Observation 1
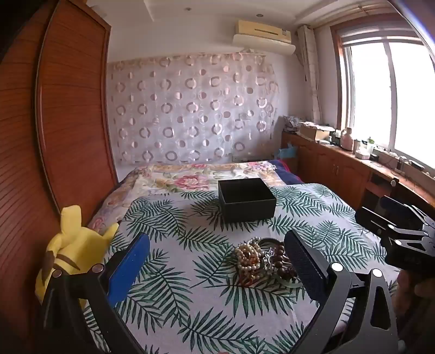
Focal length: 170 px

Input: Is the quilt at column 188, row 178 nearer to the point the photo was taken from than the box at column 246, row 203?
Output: No.
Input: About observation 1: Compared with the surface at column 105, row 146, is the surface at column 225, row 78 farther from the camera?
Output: Yes.
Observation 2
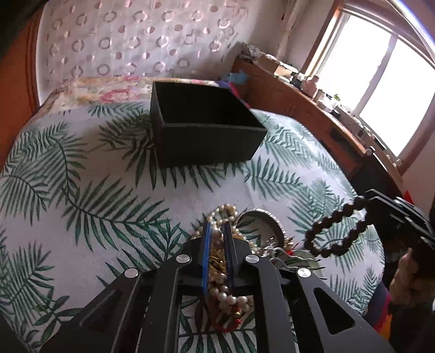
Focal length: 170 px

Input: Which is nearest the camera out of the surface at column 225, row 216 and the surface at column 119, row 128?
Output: The surface at column 225, row 216.
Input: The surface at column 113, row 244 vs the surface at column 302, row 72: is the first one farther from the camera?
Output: No.
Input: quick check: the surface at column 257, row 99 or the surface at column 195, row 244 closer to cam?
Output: The surface at column 195, row 244.
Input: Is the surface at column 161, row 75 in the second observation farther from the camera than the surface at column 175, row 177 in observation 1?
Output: Yes.
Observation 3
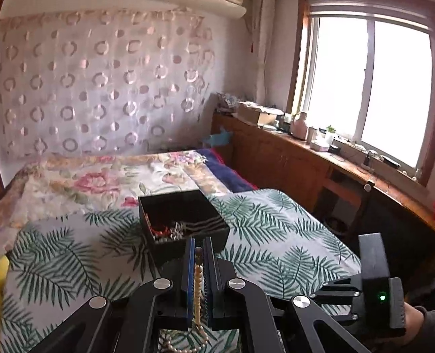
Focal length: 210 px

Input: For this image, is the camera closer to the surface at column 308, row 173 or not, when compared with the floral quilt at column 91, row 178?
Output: No.
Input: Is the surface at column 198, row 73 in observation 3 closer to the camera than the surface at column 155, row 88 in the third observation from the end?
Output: No.
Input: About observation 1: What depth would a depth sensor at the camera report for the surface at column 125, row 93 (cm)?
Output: 172 cm.
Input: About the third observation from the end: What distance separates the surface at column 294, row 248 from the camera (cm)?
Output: 9 cm.
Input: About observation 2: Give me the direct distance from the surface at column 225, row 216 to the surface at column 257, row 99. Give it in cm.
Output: 179 cm.
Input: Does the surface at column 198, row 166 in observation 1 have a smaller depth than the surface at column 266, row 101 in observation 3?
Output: Yes.
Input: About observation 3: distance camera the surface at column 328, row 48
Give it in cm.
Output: 157 cm.
